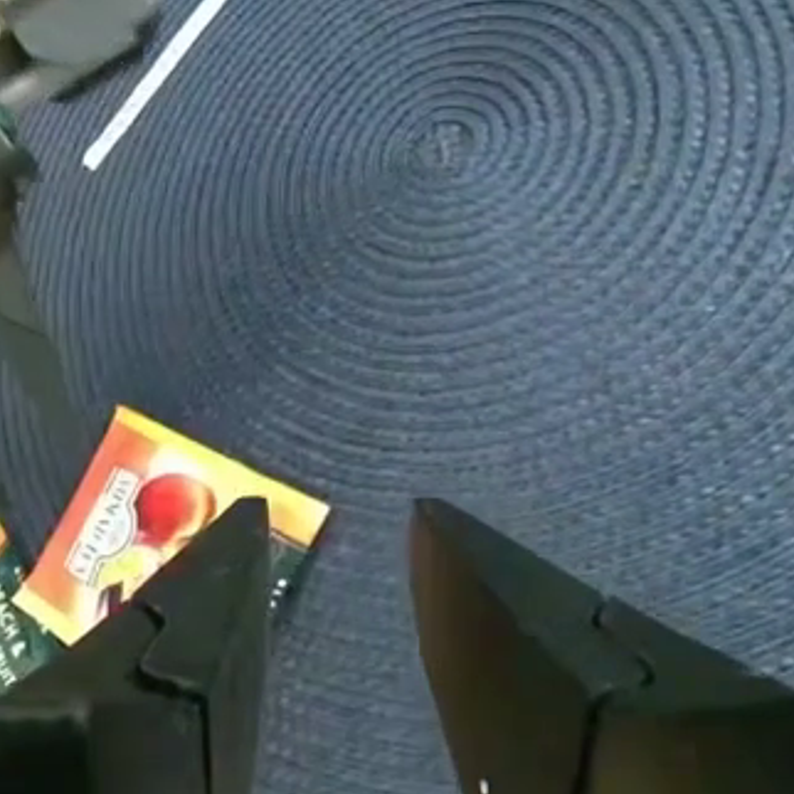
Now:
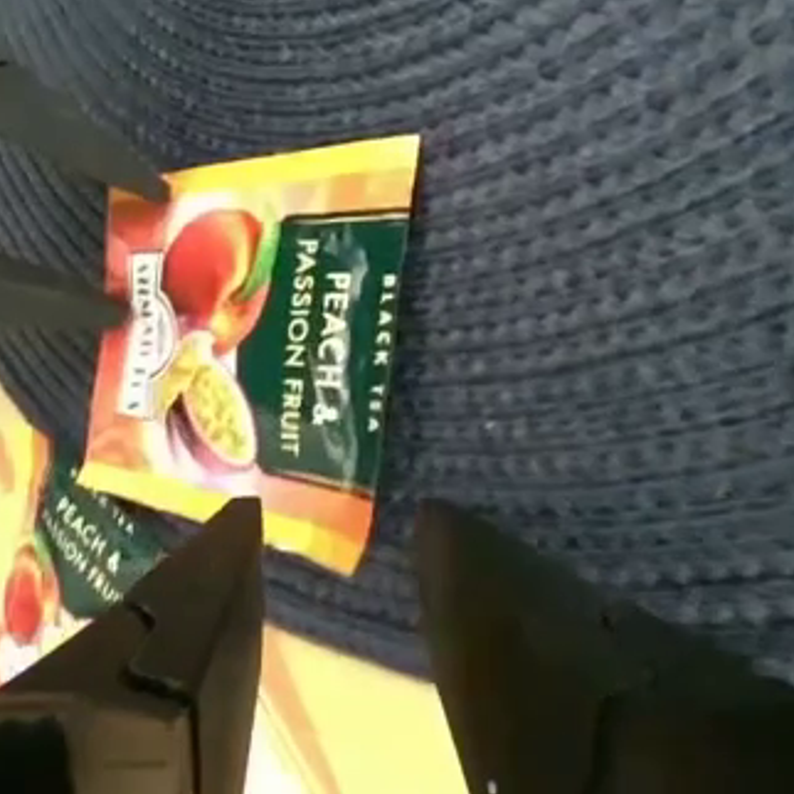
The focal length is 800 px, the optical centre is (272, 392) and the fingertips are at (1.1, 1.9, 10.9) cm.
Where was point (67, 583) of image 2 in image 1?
out of view
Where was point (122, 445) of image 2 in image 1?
[58, 590]
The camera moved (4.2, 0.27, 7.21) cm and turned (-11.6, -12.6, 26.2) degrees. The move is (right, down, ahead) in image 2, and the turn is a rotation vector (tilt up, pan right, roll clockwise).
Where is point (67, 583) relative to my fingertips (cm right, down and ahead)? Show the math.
In image 1: out of view, so can't triangulate
Estimated depth ≈ 18.3 cm
Right of the camera = (x − centre x) × depth ÷ focal length = (67 − 272) × 18.3 ÷ 800 = -4.7 cm
Down from the camera = (y − centre y) × depth ÷ focal length = (583 − 392) × 18.3 ÷ 800 = 4.4 cm
Offset = (right, down, depth) − fingertips = (-4.7, 4.4, 18.3) − (1.1, 1.9, 10.9) = (-5.8, 2.5, 7.4) cm
Between the fingers? no
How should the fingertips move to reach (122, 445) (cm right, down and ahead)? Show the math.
In image 1: (58, 590)
Lens distortion: small
Corrected for the turn = (58, 590) rotated by (11.6, 12.6, -26.2) degrees = (305, 457)
Shift in x = 305 − 122 = 183 px
Pixels from centre = 305 − 272 = 33 px
Depth = (focal length × move right − pixels from centre × move ahead) ÷ shift = (800 × 4.2 − 33 × 7.21) ÷ 183 = (3360 − 237.93) ÷ 183 = 3122.07 ÷ 183 = 17.1 cm
Right of the camera = (x − centre x) × depth ÷ focal length = (122 − 272) × 17.1 ÷ 800 = -3.2 cm
Down from the camera = (y − centre y) × depth ÷ focal length = (445 − 392) × 17.1 ÷ 800 = 1.1 cm
Offset = (right, down, depth) − fingertips = (-3.2, 1.1, 17.1) − (1.1, 1.9, 10.9) = (-4.3, -0.8, 6.2) cm
Between the fingers? no
